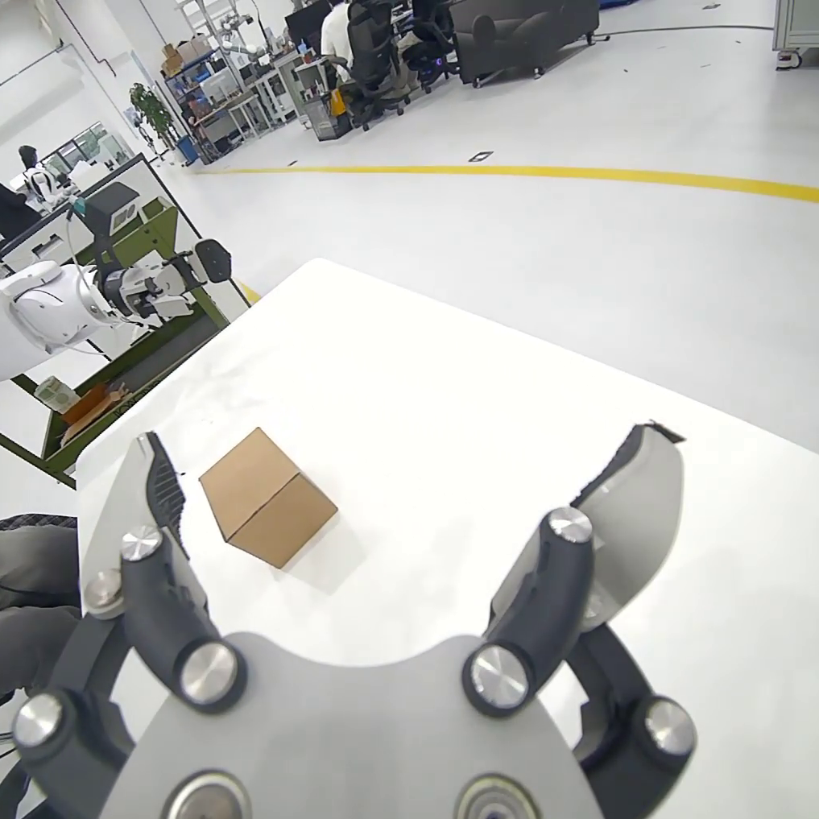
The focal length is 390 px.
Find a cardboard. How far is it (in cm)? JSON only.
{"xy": [266, 509], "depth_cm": 33.1}
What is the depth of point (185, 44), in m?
4.177
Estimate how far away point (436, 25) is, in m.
3.013
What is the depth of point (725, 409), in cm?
83.7
